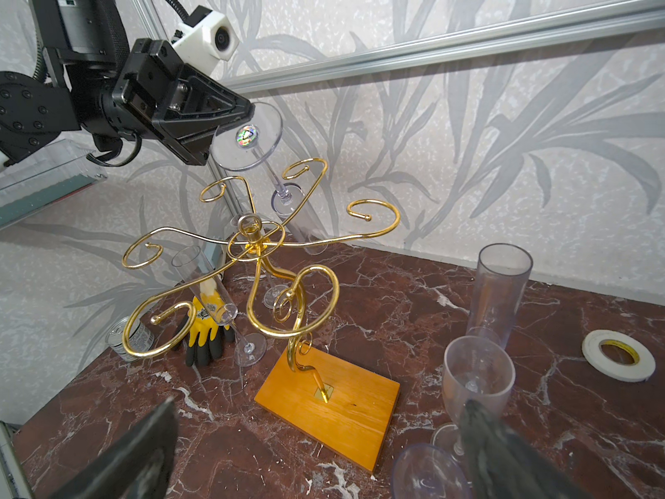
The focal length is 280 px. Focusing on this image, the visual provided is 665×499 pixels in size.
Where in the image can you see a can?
[133, 339]

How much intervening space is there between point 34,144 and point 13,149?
0.015 m

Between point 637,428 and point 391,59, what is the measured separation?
581 millimetres

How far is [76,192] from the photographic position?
1.728ft

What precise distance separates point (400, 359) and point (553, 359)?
0.746 feet

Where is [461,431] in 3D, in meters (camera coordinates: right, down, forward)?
(0.043, 0.057, 0.097)

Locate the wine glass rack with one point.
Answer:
(259, 242)

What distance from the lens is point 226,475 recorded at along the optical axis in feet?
1.343

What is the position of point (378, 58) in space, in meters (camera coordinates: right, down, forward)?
(0.074, -0.294, 0.470)

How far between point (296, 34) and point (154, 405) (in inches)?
28.30

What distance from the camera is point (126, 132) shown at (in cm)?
28.0

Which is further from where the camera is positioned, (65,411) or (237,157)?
(65,411)

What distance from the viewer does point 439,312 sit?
54.8 cm

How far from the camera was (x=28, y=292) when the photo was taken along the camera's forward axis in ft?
1.835

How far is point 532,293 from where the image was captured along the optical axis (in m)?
0.539

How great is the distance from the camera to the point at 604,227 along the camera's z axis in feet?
1.628

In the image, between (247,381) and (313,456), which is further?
(247,381)

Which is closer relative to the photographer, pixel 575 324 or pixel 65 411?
pixel 575 324

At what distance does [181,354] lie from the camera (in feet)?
1.936
